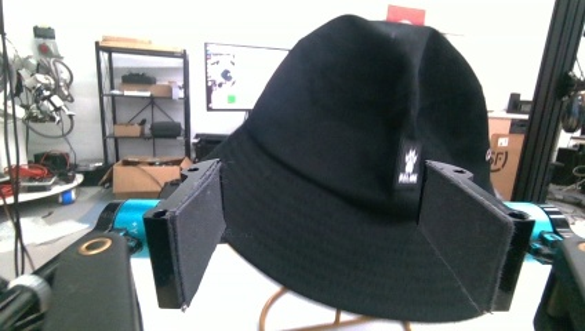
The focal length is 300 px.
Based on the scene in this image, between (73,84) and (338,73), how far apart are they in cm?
317.3

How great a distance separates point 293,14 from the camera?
291.3cm

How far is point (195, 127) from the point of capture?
116.66 inches

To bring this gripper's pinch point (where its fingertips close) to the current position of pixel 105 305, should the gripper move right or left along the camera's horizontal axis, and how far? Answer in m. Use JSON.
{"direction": "left", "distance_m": 0.040}

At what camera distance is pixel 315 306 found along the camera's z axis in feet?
1.175

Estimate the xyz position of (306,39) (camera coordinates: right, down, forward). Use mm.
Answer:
(12, -108, 256)

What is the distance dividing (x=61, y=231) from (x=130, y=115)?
1432 millimetres

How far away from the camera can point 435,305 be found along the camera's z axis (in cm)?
19.1

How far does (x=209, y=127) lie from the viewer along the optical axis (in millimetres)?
2987

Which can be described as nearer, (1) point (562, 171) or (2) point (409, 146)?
(2) point (409, 146)

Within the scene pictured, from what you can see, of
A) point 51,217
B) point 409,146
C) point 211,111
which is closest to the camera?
point 409,146

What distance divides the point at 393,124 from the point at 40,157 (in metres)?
3.103

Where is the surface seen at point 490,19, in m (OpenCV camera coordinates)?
(2.161, -1.593, 3.246)

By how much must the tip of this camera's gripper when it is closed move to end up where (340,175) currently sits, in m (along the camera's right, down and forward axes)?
(0.023, 0.000, 0.093)

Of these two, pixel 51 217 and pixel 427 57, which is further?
pixel 51 217

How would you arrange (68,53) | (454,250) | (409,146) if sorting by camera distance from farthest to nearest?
(68,53) → (409,146) → (454,250)

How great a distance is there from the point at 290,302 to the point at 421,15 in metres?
3.599

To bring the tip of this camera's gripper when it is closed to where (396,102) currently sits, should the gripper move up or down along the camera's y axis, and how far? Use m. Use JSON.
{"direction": "up", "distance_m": 0.052}

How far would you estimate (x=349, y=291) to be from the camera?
0.588 ft

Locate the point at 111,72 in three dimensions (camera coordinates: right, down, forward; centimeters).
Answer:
(-167.3, -85.8, 273.8)

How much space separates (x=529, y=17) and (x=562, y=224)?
4385 millimetres

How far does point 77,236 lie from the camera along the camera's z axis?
1794mm

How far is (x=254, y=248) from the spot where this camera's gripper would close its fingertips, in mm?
91

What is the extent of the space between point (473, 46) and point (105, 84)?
380.7cm

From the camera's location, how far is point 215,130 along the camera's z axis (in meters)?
3.004

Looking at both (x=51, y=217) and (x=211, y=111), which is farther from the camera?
(x=51, y=217)

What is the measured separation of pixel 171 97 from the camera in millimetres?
2771
